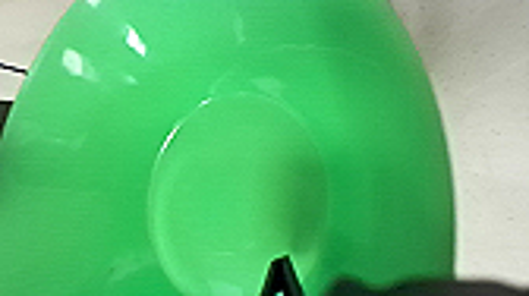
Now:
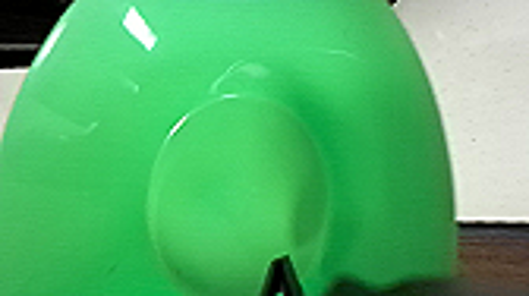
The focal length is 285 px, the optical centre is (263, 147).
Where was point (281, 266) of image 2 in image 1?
on the gripper
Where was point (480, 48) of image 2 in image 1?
[476, 188]
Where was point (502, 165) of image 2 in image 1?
out of view
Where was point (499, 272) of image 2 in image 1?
out of view
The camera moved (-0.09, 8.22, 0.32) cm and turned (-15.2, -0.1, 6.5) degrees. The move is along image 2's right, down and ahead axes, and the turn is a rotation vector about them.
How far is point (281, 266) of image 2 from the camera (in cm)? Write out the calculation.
In image 1: it moves with the camera, so can't triangulate
Estimated depth ≈ 10.8 cm
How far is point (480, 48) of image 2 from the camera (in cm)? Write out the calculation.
In image 1: (476, 188)
Lens distortion: small
With the camera's turn undone = (476, 188) rotated by (15.2, 0.1, -6.5) degrees = (478, 87)
Disparity in y = 87 - 48 = 39 px
Pixels from centre = 87 - 147 = -60 px
Depth = (focal length × move down - pixels from centre × move ahead) / disparity = (285 × 8.22 - (-60) × 0.32) / 39 = (2342.7 - (-19.2)) / 39 = 2361.9 / 39 = 60.6 cm
